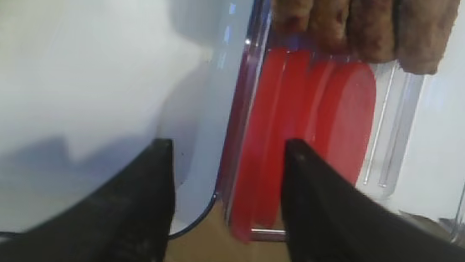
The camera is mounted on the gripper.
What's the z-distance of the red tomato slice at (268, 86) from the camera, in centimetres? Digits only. 15.3
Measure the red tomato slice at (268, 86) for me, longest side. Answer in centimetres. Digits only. 7.7
